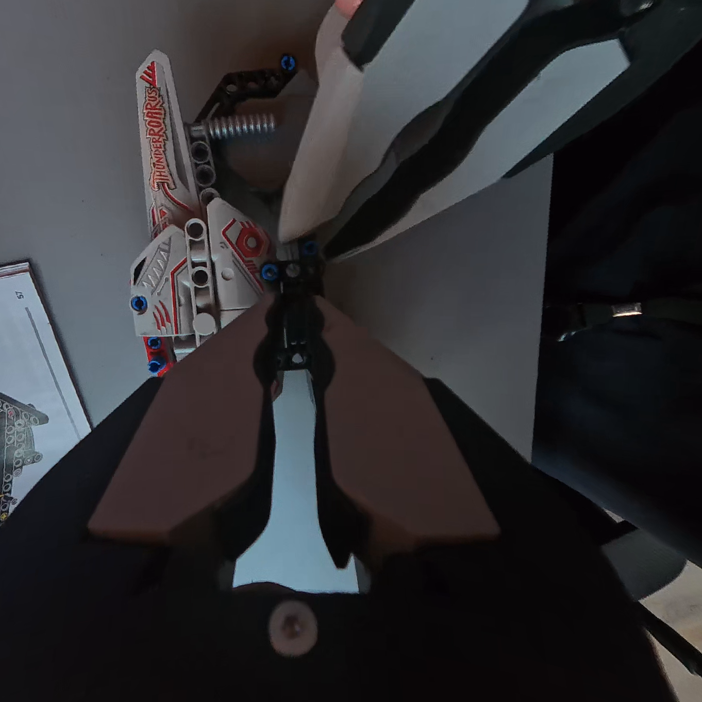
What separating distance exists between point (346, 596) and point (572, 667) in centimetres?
2.8

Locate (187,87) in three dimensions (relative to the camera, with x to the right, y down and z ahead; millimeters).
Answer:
(-70, -111, 164)

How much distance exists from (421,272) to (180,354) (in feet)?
0.438

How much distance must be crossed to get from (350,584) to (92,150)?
279mm

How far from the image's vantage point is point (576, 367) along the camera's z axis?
12.52 inches

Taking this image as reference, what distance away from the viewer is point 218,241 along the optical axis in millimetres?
136

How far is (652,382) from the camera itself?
0.938 ft

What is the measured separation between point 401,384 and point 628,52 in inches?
4.19

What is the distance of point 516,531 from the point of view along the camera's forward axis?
6.9 centimetres

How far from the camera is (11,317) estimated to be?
165mm

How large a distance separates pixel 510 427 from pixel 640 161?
7.27 inches

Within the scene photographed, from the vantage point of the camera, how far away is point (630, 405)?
0.970 feet

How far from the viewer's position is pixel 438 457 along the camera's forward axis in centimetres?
8.0

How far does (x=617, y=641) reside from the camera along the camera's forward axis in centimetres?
5.8

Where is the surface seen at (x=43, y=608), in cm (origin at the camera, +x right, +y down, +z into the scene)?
(-4.1, 3.4, 5.1)

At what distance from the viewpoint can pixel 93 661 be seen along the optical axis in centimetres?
4.4

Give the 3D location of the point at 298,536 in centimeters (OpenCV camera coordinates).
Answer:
(-3.4, 11.0, 24.8)

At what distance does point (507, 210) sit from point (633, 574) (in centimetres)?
45.2
